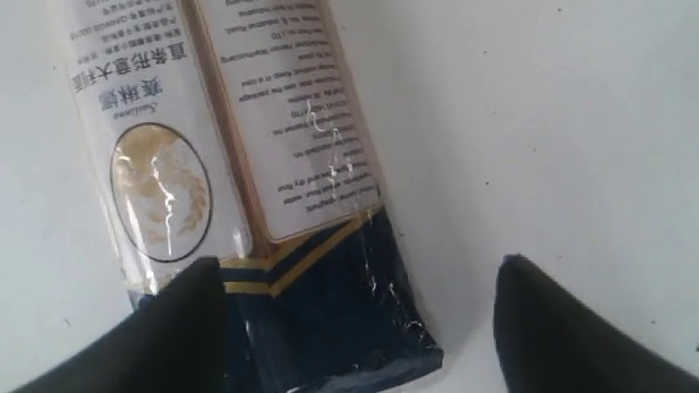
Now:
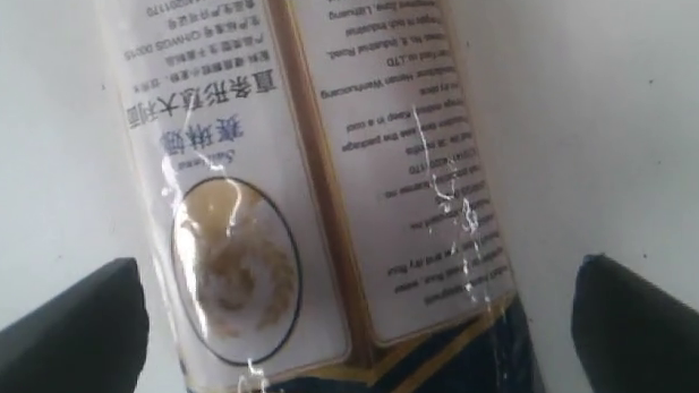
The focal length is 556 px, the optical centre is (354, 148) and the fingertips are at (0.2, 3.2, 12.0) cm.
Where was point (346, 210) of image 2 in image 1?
[243, 145]
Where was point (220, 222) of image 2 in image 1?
[147, 157]
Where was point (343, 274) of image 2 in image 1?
[244, 192]
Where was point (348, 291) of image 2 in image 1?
[248, 204]
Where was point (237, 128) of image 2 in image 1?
[157, 86]
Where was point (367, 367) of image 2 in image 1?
[265, 258]
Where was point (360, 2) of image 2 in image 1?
out of view
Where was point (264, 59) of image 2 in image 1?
[176, 35]
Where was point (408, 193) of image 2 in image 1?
[291, 131]
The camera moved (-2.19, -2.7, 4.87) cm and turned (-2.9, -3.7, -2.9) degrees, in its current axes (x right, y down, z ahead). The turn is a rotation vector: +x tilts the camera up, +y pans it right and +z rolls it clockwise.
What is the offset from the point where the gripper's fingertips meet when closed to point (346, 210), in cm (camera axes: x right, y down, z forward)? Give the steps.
Same point in image 1: (243, 145)
Lens distortion: small
Corrected for the turn = (243, 145) rotated by (2.9, 3.7, 2.9) degrees = (281, 112)
Disparity in y = 112 − 210 = -98 px
Pixels from centre = 112 − 148 = -36 px
Depth = (focal length × move down − pixels from centre × move ahead) ÷ disparity = (556 × (-2.7) − (-36) × 4.87) ÷ (-98) = (-1501.2 − (-175.32)) ÷ (-98) = -1325.88 ÷ (-98) = 13.5 cm
Right of the camera = (x − centre x) × depth ÷ focal length = (346 − 354) × 13.5 ÷ 556 = -0.2 cm
Down from the camera = (y − centre y) × depth ÷ focal length = (210 − 148) × 13.5 ÷ 556 = 1.5 cm
From the fingertips = (right, down, depth) − fingertips = (-0.2, 1.5, 13.5) − (0.2, 3.2, 12.0) = (-0.4, -1.7, 1.5) cm
Between the fingers? no
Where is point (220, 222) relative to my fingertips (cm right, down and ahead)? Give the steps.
Same point in image 1: (147, 157)
Lens distortion: small
Corrected for the turn = (147, 157) rotated by (2.9, 3.7, 2.9) degrees = (187, 120)
Disparity in y = 120 − 222 = -102 px
Pixels from centre = 120 − 148 = -28 px
Depth = (focal length × move down − pixels from centre × move ahead) ÷ disparity = (556 × (-2.7) − (-28) × 4.87) ÷ (-102) = (-1501.2 − (-136.36)) ÷ (-102) = -1364.84 ÷ (-102) = 13.4 cm
Right of the camera = (x − centre x) × depth ÷ focal length = (220 − 354) × 13.4 ÷ 556 = -3.2 cm
Down from the camera = (y − centre y) × depth ÷ focal length = (222 − 148) × 13.4 ÷ 556 = 1.8 cm
From the fingertips = (right, down, depth) − fingertips = (-3.2, 1.8, 13.4) − (0.2, 3.2, 12.0) = (-3.4, -1.4, 1.4) cm
Between the fingers? no
